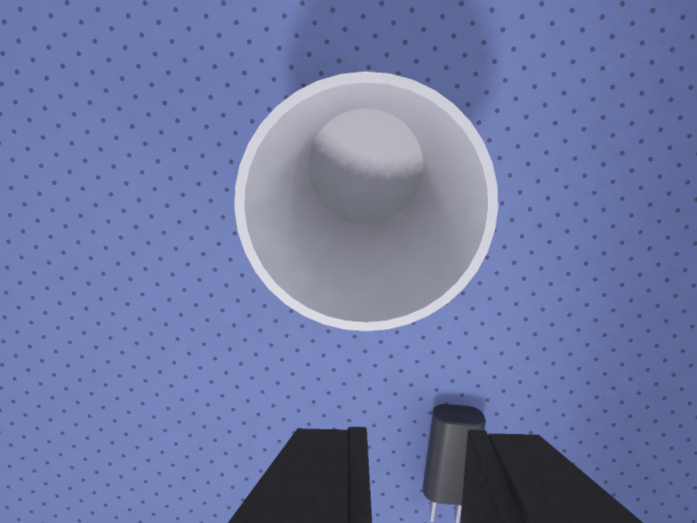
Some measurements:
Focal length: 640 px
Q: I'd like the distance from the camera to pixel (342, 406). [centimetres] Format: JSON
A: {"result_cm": 31.5}
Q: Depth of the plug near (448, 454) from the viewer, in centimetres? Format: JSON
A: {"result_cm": 30.0}
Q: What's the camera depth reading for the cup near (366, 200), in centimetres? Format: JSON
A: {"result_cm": 28.1}
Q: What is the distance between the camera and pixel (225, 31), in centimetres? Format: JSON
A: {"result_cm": 26.6}
